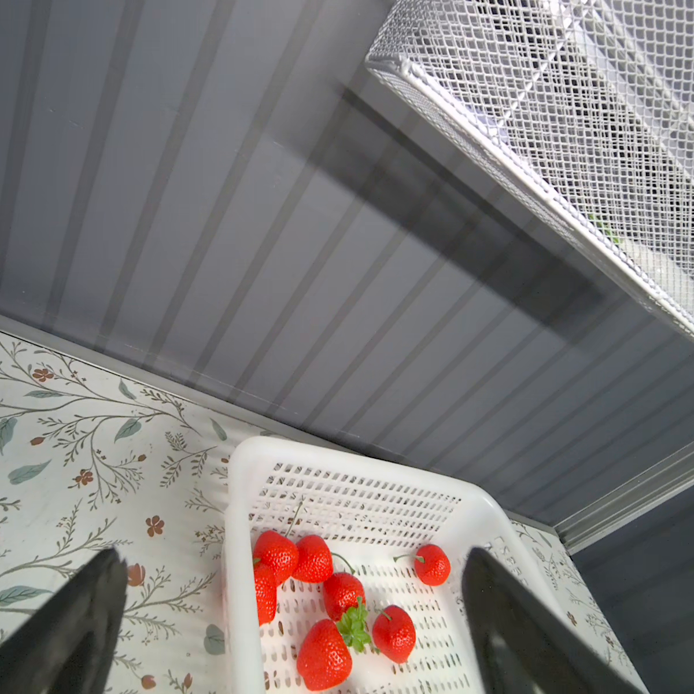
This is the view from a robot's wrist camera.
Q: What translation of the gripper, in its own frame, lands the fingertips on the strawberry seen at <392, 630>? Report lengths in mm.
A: 91 millimetres right, then 274 millimetres down, then 138 millimetres forward.
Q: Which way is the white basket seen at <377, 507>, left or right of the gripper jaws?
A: Right.
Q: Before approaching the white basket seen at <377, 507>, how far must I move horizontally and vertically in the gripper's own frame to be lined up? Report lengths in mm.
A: 90 millimetres right, then 229 millimetres down.
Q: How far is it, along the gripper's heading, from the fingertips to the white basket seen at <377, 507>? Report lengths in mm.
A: 224 millimetres.
